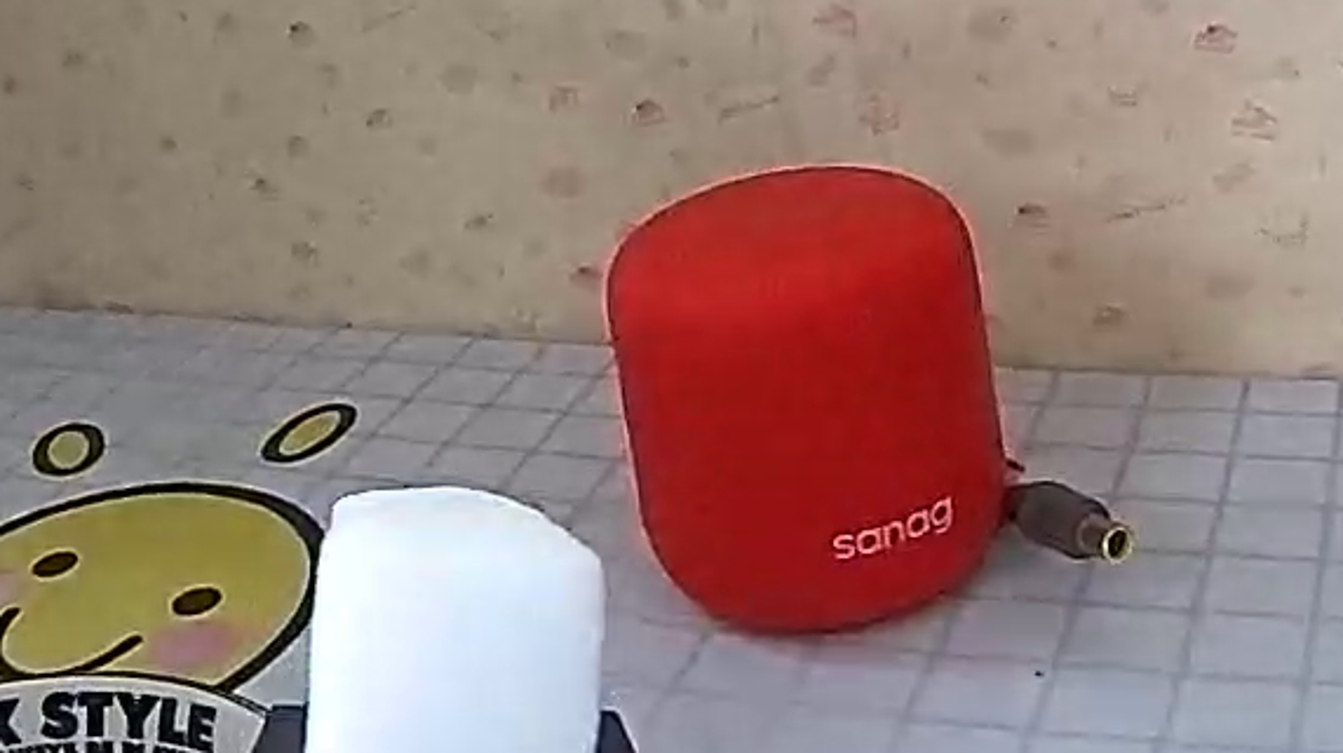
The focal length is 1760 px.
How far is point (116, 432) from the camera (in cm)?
51.5
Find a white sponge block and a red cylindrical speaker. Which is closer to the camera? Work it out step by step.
White sponge block: at (456, 639), depth ≈ 10.0 cm
Red cylindrical speaker: at (797, 331), depth ≈ 32.7 cm
Comparison: 10.0 < 32.7
Answer: white sponge block
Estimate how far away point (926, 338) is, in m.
0.33
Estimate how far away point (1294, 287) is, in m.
0.40
